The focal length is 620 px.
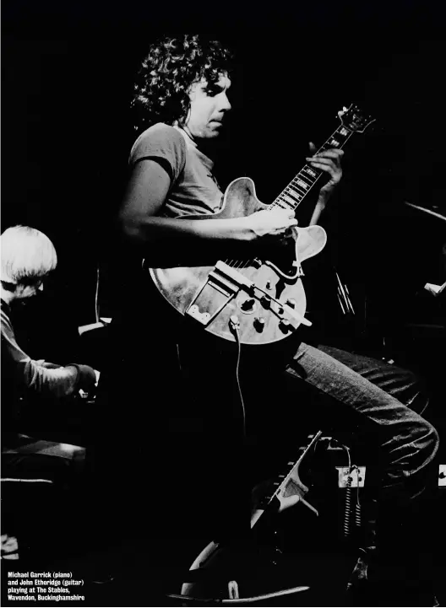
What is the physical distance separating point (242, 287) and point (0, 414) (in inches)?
51.0

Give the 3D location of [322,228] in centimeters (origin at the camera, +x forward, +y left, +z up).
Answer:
(307, -49, 37)

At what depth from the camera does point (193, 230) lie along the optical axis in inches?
113

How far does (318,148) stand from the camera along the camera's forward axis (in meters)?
3.17

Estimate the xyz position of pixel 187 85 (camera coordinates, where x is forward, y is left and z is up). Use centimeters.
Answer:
(305, 18, 107)

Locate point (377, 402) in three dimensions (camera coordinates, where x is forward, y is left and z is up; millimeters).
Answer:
(2836, -700, -449)

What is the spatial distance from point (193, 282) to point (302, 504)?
1217 millimetres

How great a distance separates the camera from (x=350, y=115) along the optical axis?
3.19m

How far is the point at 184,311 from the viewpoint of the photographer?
113 inches

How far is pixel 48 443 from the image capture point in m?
2.91

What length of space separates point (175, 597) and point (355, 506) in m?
0.98

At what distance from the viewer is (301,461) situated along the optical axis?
9.98 feet

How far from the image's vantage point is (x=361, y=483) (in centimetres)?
318

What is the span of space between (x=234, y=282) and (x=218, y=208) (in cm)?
36

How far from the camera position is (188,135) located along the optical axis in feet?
9.95

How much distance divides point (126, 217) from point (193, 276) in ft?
1.33

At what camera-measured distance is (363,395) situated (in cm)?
284

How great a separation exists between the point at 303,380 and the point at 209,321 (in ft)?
1.67
